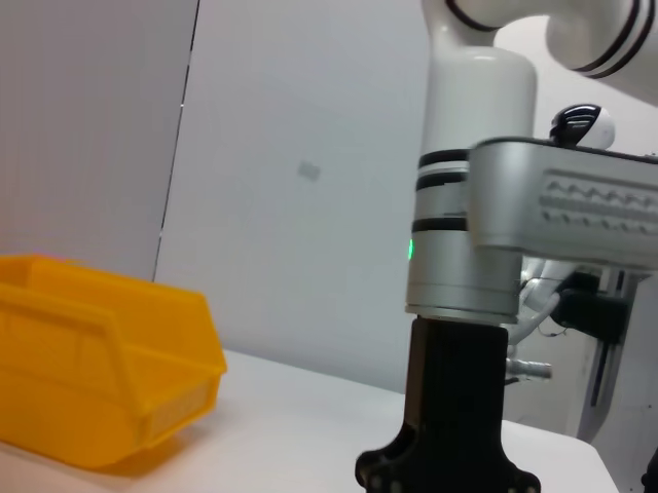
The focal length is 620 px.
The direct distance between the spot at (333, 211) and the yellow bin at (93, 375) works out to 19 inches.
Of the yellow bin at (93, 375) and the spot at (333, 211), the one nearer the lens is the yellow bin at (93, 375).
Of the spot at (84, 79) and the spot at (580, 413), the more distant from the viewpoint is the spot at (580, 413).
